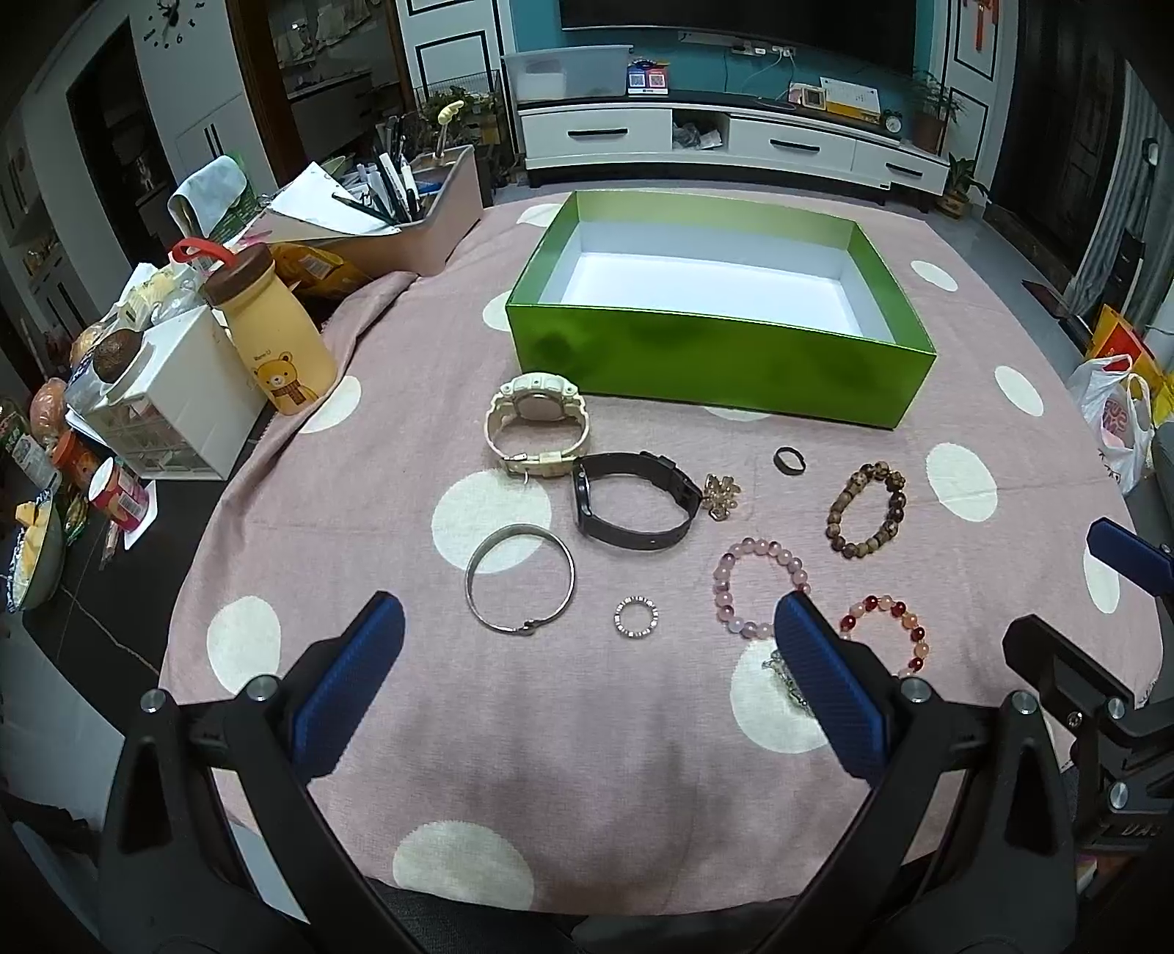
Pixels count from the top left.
> Tapping the cream watch at [540, 395] on its right side as the camera sees it: will that move the cream watch at [540, 395] away from the gold charm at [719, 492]?
yes
> In standard pixel coordinates, does the gold charm have a smaller x-coordinate than the cream watch at [540, 395]?
no
> Suppose you trimmed away the right half of the picture. Would most of the white drawer box at [792, 147] remain?
no
